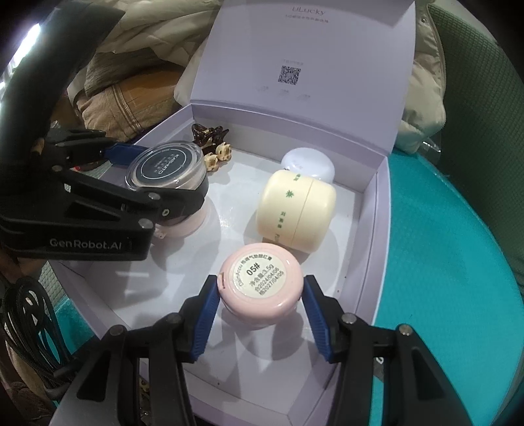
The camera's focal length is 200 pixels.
Question: gripper aperture needed for the pink compact in inches? Format: JSON
Answer: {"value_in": 1.9}

Question: Give me the depth of the small jar at <175, 164>. Answer in inches. Format: JSON
Answer: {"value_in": 5.3}

Question: what depth is the pink compact at
Answer in inches. Format: JSON
Answer: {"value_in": 4.2}

